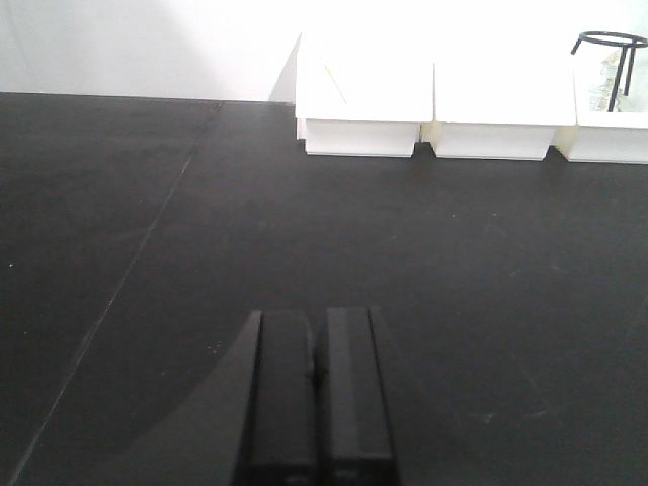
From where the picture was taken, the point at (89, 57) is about 30in away.
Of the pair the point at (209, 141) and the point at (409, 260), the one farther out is the point at (209, 141).
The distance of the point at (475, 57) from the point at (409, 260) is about 12in.
